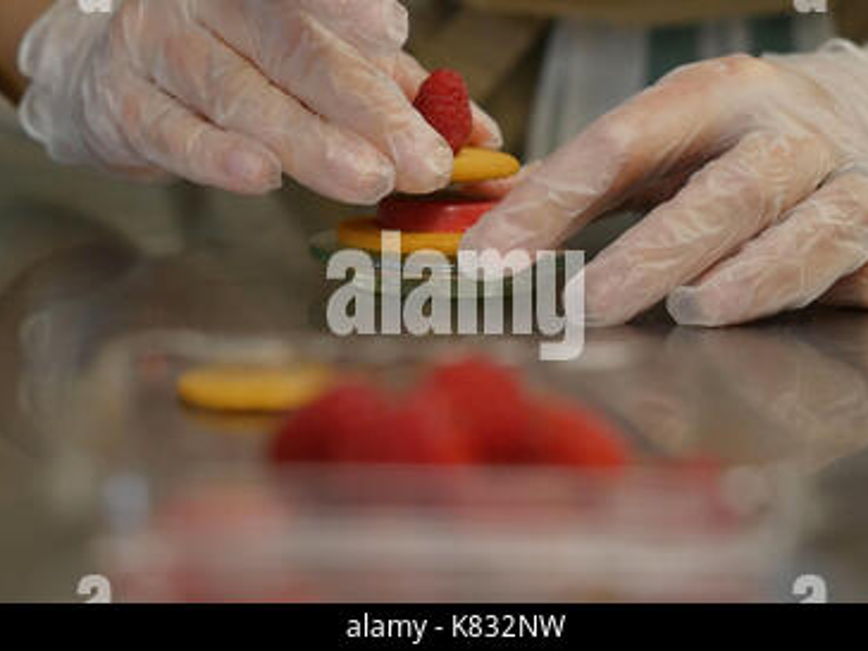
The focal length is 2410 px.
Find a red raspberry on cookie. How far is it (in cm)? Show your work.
Position in the image: (447, 108)
Opposite edges: (435, 72), (461, 149)
Size in the image = sqrt((461 - 435)**2 + (149 - 72)**2) = 81 px
Actual size ~ 2.5 cm
Depth = focal length * actual size / size in the image = 2410 * 2.5 / 81 = 74.4 cm
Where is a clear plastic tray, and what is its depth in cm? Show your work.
Position in the image: (392, 513)
Opposite edges: (63, 463), (792, 542)
Size in the image = sqrt((792 - 63)**2 + (542 - 463)**2) = 733 px
Actual size ~ 15.6 cm
Depth = focal length * actual size / size in the image = 2410 * 15.6 / 733 = 51.3 cm
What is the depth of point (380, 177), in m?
0.727
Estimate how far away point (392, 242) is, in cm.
73.0
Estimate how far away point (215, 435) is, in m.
0.575
